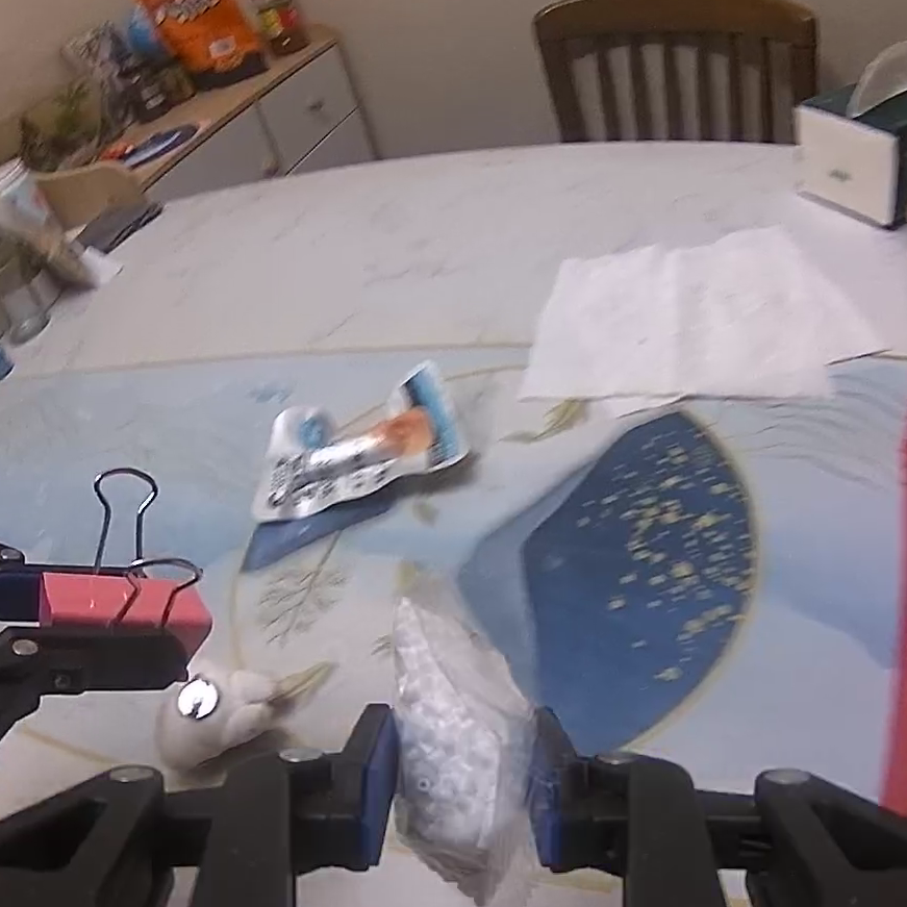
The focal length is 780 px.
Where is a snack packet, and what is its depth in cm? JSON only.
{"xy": [312, 467], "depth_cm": 40.3}
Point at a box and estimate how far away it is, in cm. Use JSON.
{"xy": [868, 161], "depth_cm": 42.6}
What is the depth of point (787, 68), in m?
0.936
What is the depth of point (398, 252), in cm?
56.7
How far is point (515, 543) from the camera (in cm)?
35.4
